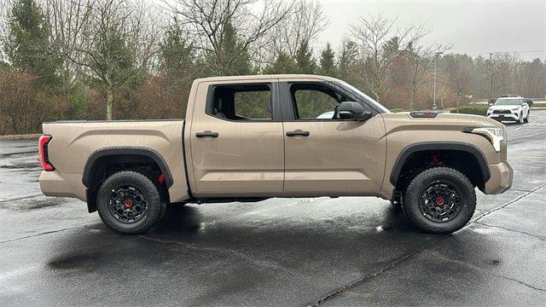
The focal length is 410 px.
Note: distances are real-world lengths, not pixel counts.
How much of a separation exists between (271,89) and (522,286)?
3282mm

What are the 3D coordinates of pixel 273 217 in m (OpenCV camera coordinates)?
(0.01, 0.92, 5.86)

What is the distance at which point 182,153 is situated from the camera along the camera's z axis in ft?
16.1

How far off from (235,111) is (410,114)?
2402 mm

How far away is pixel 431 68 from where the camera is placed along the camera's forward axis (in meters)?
45.4

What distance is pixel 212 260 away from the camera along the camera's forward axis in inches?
167

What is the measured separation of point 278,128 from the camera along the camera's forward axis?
191 inches

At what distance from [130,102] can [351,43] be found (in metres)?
22.6

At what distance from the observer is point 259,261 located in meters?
4.19

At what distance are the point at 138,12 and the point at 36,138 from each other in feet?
48.2

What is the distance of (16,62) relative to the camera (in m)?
22.6

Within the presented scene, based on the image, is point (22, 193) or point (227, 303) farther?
point (22, 193)

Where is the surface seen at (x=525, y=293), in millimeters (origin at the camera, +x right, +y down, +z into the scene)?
(2078, 1157, 3389)

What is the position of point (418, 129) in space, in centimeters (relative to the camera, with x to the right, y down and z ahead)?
(169, -28, 477)

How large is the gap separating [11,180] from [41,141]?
5.34m

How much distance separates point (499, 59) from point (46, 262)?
7872 cm

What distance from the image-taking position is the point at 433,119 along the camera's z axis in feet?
15.8

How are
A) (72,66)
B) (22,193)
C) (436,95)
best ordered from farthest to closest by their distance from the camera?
1. (436,95)
2. (72,66)
3. (22,193)

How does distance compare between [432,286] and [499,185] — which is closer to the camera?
[432,286]

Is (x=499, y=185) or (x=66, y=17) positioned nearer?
(x=499, y=185)

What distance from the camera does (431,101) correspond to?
178ft

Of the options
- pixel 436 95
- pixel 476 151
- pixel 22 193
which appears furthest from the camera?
pixel 436 95

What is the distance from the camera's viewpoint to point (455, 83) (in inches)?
2083
